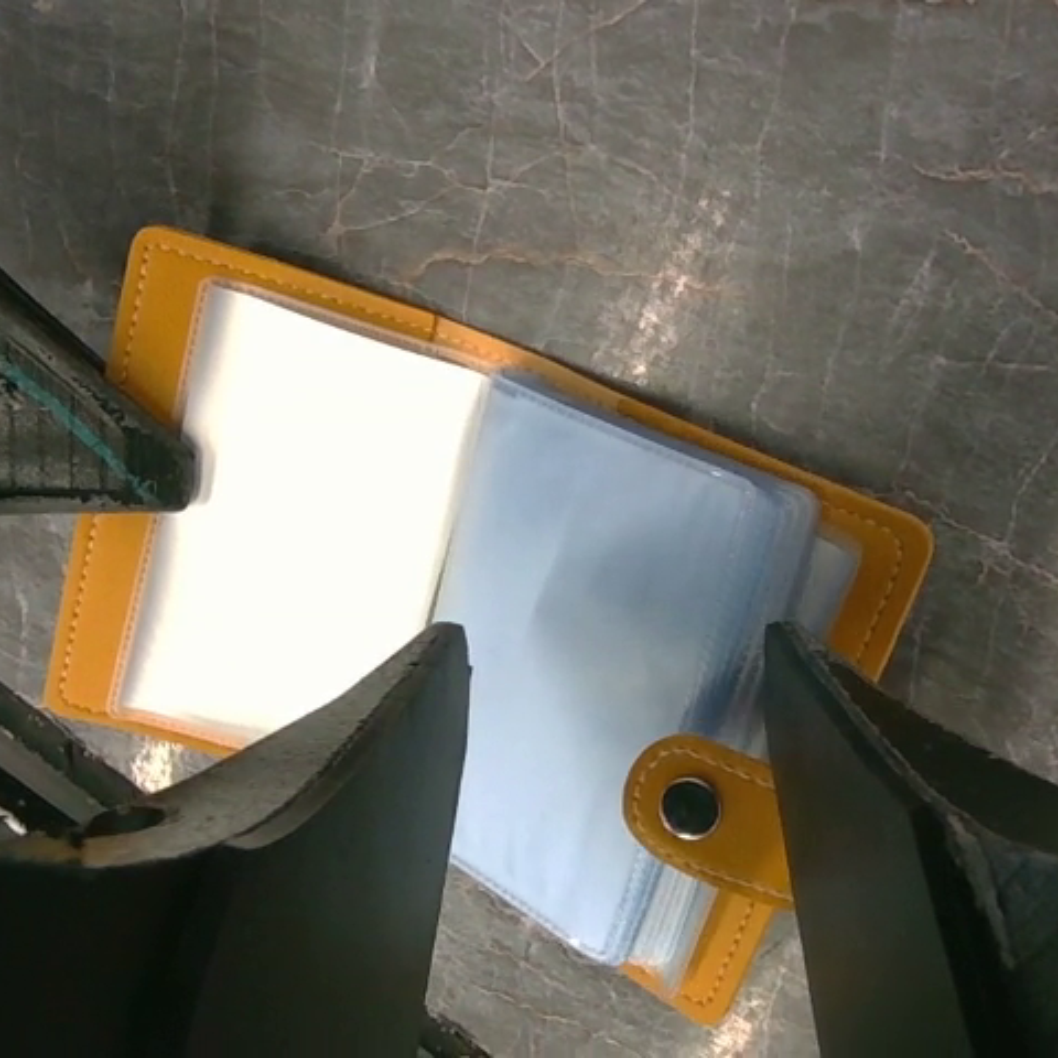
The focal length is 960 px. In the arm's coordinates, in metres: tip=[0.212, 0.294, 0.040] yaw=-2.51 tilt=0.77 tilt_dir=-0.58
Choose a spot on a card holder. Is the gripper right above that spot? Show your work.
Card holder: at (576, 574)
Where the gripper would land: (642, 620)
Error right in the picture ≈ -0.012 m
Error up in the picture ≈ 0.007 m
Picture right, in the arm's axes = (cos(yaw), sin(yaw)) = (cos(-2.51), sin(-2.51)) = (-0.807, -0.590)
Picture up, in the arm's axes = (-sin(yaw), cos(yaw)) = (0.590, -0.807)
Move = error right * picture right + error up * picture up = -0.012 * (-0.807, -0.590) + 0.007 * (0.590, -0.807) = (0.014, 0.001) m
Goal = tip + move = (0.212, 0.294) + (0.014, 0.001) = (0.226, 0.295) m
Length of the move = sqrt(0.014^2 + 0.001^2) = 0.014 m
Lined up (within 0.02 m)? 0.014 < 0.02, so yes
